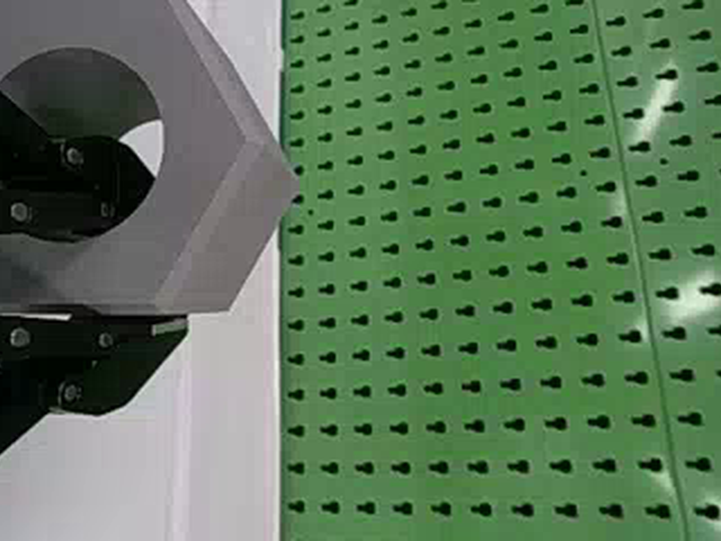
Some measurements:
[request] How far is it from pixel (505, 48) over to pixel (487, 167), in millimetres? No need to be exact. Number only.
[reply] 159
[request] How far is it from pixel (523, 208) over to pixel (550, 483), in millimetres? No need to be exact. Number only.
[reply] 295
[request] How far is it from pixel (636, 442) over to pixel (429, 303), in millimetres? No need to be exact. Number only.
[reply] 253
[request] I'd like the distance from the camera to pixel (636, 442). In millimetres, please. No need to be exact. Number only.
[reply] 463
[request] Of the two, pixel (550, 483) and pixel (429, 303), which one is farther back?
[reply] pixel (429, 303)
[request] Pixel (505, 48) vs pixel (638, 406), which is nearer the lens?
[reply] pixel (638, 406)
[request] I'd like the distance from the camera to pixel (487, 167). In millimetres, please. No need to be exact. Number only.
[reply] 573
